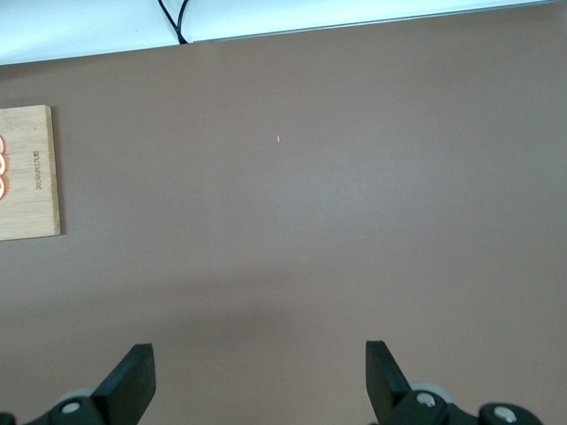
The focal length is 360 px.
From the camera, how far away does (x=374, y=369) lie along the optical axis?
0.135m

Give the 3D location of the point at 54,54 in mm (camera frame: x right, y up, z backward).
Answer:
(-423, 292, -661)

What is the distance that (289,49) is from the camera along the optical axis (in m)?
0.648

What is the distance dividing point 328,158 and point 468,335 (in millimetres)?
396

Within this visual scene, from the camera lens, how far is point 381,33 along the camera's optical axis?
64.4cm

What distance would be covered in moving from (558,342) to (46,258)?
92.0 centimetres

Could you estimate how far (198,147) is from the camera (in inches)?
25.49

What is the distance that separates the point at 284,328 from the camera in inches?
24.81

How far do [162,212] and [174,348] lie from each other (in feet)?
0.803

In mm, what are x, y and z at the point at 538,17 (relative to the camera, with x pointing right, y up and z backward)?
(452, 346, -635)

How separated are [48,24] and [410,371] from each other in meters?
0.888

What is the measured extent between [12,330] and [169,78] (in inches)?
21.31

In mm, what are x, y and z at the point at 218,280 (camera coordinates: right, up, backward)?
(-115, -121, -638)

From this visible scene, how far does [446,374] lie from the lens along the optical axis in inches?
24.29

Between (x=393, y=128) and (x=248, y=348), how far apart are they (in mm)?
466

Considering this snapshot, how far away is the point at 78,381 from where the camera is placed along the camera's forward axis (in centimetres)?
63.9

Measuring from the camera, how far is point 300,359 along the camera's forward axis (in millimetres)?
627

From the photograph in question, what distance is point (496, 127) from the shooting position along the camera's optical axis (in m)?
0.631
